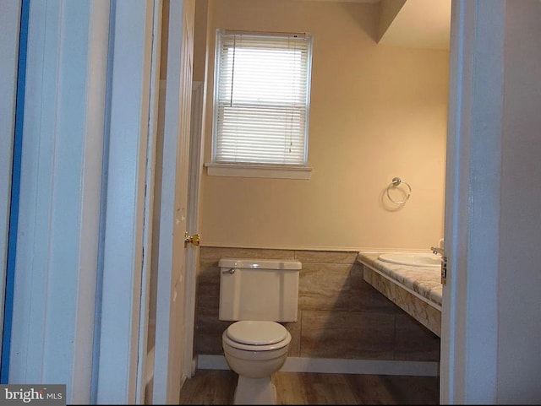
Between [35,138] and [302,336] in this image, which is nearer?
[35,138]

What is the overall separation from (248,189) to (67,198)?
187cm

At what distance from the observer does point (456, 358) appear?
83cm

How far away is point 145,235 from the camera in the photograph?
861 mm

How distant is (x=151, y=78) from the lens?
86 cm

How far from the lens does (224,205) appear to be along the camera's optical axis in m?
2.59

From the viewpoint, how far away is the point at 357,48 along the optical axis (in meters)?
2.63

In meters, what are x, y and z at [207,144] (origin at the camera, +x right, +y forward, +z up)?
(-0.41, 2.58, 0.38)

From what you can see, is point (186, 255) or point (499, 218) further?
point (186, 255)

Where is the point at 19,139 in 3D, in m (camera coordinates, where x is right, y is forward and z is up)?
(-0.48, 0.76, 0.12)

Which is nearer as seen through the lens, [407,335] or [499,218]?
[499,218]

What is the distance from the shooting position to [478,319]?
793 mm

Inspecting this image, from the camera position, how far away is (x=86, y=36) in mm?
767

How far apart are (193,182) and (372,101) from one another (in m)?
1.29

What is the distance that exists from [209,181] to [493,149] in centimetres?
198

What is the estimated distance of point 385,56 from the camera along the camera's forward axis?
2.64 meters

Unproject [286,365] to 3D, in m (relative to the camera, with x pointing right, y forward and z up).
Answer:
(0.10, 2.51, -1.02)

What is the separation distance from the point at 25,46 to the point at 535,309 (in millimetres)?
1155

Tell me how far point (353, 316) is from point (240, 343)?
96 centimetres

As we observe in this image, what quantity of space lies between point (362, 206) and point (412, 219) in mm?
338

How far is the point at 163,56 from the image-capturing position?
106 cm
